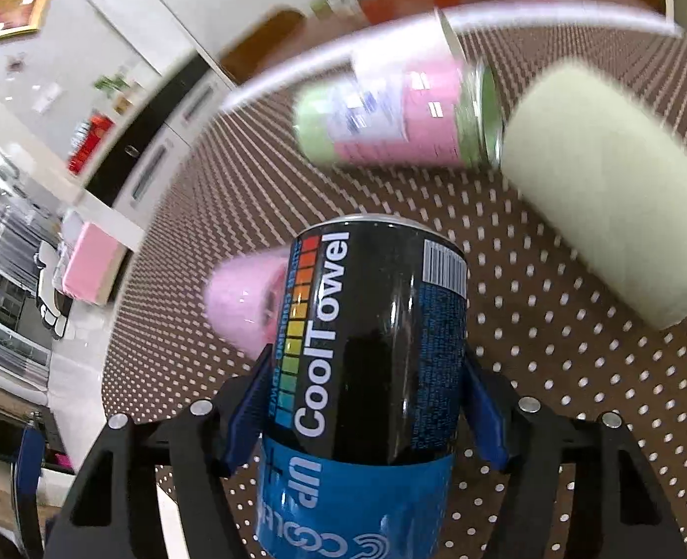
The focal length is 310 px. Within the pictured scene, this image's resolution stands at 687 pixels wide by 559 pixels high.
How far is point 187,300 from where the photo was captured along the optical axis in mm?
271

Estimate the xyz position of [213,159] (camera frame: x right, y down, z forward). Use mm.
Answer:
(-191, -170, 393)

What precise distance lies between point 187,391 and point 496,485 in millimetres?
230

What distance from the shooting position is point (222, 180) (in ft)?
1.12

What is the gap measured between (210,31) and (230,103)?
1.06 m

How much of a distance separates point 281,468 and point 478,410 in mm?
60

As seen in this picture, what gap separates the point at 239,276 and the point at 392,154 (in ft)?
0.37

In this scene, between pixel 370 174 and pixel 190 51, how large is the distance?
1.54 metres

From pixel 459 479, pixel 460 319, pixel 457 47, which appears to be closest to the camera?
pixel 460 319

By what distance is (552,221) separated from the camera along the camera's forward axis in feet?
0.39

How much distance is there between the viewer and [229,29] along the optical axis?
997 mm

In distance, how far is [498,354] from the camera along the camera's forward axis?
0.428 ft

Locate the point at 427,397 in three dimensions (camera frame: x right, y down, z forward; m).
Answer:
(0.022, 0.032, 0.077)

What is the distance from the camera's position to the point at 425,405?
0.08 metres

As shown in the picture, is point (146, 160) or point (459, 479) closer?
point (459, 479)

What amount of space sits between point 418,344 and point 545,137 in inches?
3.76

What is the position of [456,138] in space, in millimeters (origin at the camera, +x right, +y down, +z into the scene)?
(59, -75, 143)

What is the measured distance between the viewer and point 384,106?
0.506 feet

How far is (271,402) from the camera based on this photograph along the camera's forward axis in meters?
0.09

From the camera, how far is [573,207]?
9.5 centimetres

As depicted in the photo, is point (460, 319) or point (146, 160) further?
point (146, 160)

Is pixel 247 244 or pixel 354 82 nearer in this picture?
pixel 354 82

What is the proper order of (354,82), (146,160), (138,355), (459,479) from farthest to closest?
(146,160) → (138,355) → (354,82) → (459,479)
